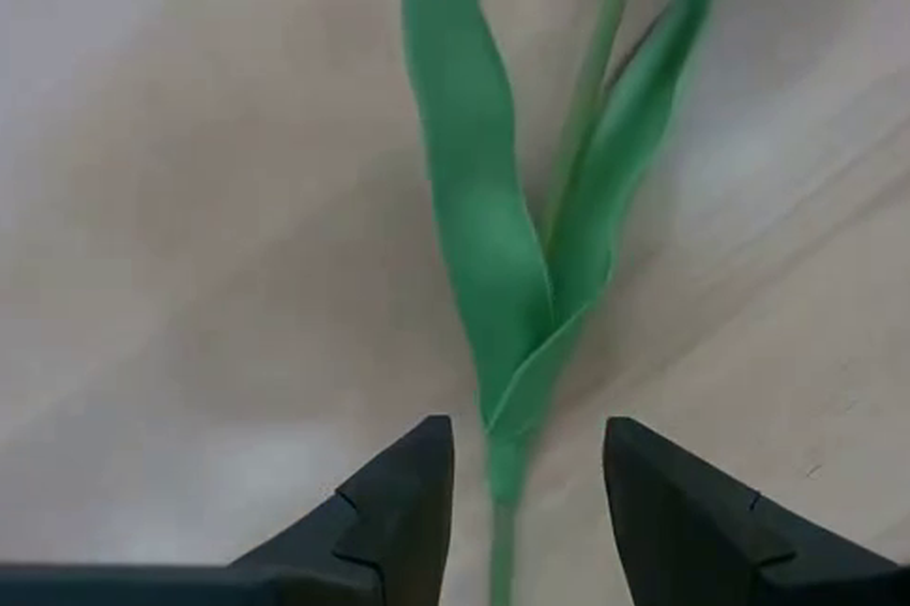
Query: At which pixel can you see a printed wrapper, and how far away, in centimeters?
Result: There isn't a printed wrapper in this view.
